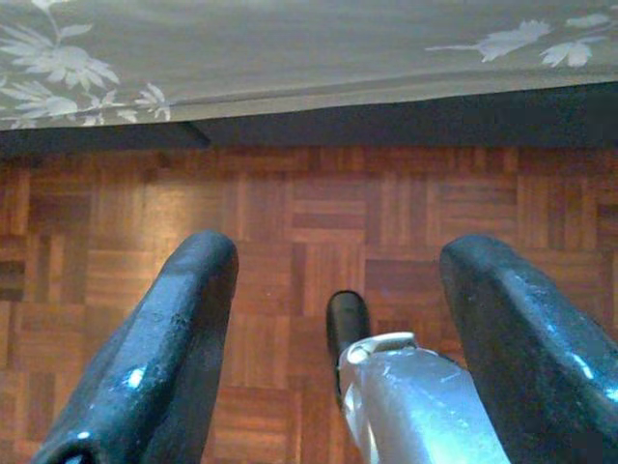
Operator: Which is the closer of the two, pixel (352, 408) or the parquet floor located at (291, 214)?
Robot: I'd say pixel (352, 408).
Operator: Tell me how far into the scene pixel (277, 366) sits, measured from the camera.
Robot: 671 millimetres or so.
Operator: How far off is pixel (245, 324) from whoever took this picture?
Robot: Pixel (245, 324) sits about 681 millimetres away.
